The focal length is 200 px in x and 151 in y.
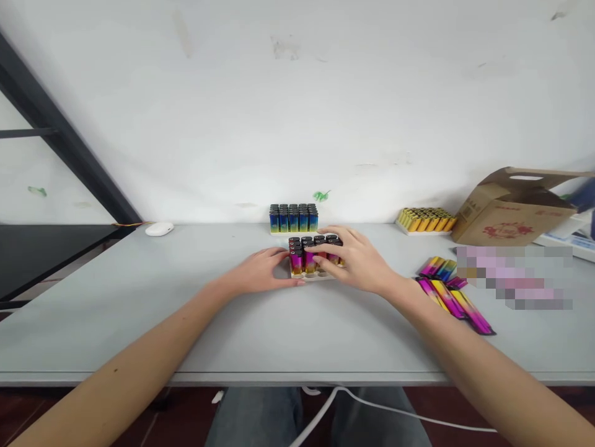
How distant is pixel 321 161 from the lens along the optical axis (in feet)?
1.48

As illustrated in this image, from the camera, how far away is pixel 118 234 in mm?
510

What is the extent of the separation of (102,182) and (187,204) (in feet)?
0.57

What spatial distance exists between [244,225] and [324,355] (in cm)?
40.2

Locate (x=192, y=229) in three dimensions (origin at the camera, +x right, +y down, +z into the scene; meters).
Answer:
(-0.277, 0.023, 0.529)

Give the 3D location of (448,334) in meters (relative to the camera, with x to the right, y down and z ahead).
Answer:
(0.165, 0.160, 0.209)

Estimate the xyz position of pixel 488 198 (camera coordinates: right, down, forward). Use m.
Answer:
(0.384, -0.067, 0.386)

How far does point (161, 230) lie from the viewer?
503mm

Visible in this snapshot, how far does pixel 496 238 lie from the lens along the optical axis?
0.42 metres

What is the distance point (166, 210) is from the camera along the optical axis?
21.57 inches

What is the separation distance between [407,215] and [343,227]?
27.9cm

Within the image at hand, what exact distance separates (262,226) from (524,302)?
1.832ft

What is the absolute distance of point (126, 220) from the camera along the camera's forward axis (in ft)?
1.79

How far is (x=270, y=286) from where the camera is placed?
31.8 centimetres

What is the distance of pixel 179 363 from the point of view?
0.741 feet

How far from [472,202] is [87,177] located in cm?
85.0

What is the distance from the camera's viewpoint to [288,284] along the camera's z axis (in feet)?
1.09

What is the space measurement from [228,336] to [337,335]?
0.15 m
